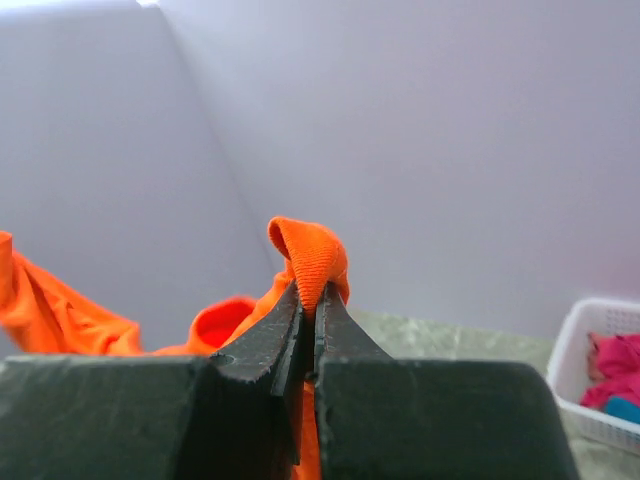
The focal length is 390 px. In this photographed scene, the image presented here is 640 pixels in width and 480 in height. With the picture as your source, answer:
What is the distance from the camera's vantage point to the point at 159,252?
3.069 feet

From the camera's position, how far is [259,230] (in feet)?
3.807

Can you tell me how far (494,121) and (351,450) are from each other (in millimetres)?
712

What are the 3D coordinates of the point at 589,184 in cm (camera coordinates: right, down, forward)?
(41.9, -8.6, 62.3)

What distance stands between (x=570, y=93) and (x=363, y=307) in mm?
698

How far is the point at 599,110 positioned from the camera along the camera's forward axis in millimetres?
564

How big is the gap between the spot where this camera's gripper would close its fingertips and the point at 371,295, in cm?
90.8

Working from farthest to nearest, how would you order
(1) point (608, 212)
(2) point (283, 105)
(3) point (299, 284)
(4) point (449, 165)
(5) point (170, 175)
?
(5) point (170, 175) > (2) point (283, 105) > (4) point (449, 165) > (1) point (608, 212) > (3) point (299, 284)

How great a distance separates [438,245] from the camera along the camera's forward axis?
84.4 centimetres

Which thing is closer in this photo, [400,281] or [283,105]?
[283,105]

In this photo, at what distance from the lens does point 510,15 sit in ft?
1.834

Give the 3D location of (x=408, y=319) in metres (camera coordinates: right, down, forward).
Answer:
(0.200, 0.203, 0.981)

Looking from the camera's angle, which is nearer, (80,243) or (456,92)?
(456,92)

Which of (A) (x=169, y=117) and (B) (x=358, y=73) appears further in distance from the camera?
(A) (x=169, y=117)

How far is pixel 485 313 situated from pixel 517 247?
0.190 meters

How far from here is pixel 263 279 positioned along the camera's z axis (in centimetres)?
121.2

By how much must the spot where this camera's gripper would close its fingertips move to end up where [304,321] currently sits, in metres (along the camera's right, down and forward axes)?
(-0.001, 0.004, -0.044)

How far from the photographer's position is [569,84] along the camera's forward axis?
0.567 metres

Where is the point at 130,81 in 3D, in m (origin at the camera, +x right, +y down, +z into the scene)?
(-0.442, -0.350, 0.870)

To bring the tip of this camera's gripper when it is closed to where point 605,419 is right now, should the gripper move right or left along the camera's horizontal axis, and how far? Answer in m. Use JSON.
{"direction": "right", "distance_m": 0.381}

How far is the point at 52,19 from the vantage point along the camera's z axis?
751 mm

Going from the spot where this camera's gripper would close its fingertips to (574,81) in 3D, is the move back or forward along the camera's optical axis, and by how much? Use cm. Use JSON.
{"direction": "forward", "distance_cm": 41.3}

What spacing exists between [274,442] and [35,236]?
86.5cm

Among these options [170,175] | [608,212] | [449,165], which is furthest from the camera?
[170,175]

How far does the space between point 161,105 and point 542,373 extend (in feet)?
3.290

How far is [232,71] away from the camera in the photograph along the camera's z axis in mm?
905

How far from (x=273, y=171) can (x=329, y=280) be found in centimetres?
89.5
